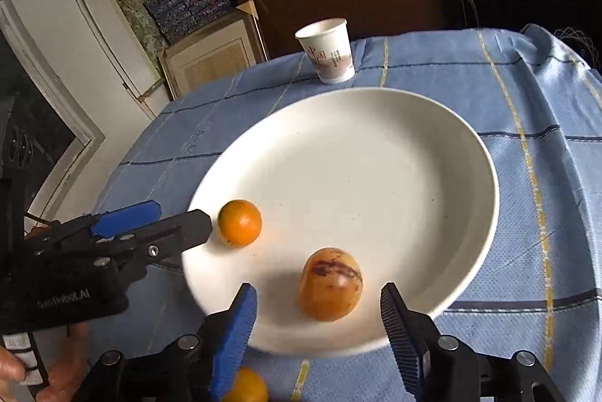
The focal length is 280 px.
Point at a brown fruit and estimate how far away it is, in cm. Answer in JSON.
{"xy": [331, 280], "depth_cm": 14.5}
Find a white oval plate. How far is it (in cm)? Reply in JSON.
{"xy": [381, 174], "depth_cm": 23.0}
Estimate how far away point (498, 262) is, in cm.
16.0
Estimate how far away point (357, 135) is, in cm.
26.5
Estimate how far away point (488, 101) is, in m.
0.25
